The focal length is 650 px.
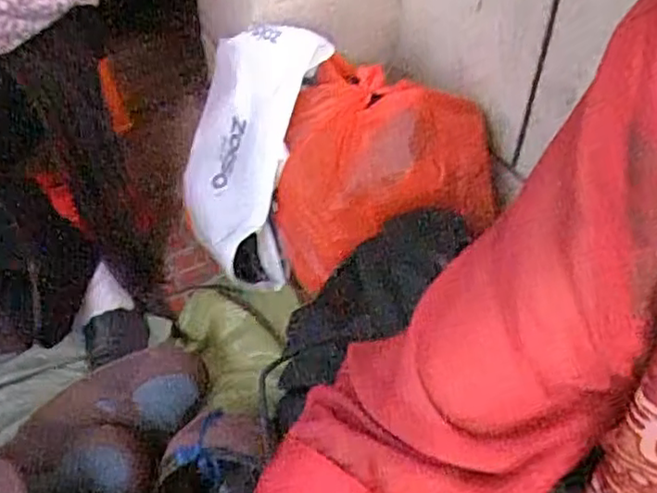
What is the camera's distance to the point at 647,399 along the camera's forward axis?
0.241 metres

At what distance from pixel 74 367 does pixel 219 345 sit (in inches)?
8.10

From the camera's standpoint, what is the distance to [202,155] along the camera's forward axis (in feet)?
2.963

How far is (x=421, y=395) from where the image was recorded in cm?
29.8

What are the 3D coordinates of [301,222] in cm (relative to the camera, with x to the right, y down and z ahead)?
(-3.7, -3.1, 85.5)

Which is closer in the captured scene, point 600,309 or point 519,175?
point 600,309

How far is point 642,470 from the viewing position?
10.29 inches

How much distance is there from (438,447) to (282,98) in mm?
706

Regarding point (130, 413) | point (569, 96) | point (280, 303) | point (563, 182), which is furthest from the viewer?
point (280, 303)

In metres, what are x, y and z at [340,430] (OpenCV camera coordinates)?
(0.005, 0.083, 0.298)

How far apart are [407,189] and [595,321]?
0.575 m

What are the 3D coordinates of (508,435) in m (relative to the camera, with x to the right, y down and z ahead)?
(0.078, 0.083, 0.299)

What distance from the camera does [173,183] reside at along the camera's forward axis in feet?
3.279

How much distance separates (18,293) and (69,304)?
0.068m

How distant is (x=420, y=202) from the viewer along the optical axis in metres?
0.821

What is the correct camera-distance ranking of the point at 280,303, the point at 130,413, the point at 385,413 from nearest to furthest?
the point at 385,413
the point at 130,413
the point at 280,303

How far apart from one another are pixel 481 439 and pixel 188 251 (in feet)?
2.405

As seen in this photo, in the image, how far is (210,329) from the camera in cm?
87.0

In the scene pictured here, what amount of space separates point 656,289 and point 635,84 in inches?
2.65

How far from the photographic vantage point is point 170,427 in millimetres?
714

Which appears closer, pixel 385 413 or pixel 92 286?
pixel 385 413

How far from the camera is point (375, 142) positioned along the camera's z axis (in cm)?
79.0

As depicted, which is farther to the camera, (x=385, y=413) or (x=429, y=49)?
(x=429, y=49)
